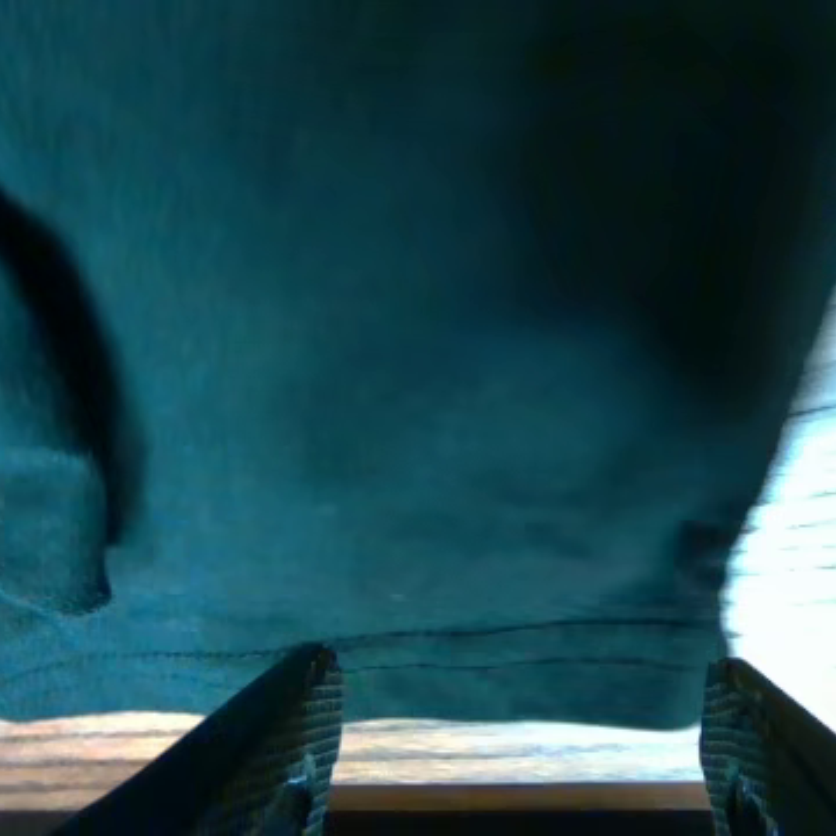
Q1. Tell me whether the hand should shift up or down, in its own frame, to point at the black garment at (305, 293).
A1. Up.

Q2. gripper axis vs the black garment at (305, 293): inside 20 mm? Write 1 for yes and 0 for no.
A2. 0

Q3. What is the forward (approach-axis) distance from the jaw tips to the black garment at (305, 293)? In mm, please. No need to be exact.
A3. 16 mm.

